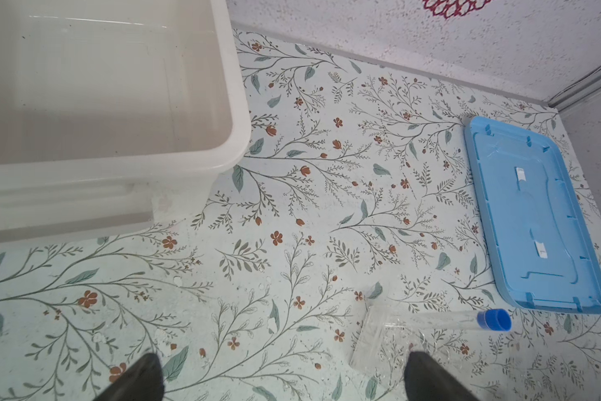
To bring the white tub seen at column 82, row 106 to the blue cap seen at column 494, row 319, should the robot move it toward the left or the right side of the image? Right.
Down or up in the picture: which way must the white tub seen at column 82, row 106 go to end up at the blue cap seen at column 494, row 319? Down.
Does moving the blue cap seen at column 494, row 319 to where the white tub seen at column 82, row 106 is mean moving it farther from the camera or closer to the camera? Farther.
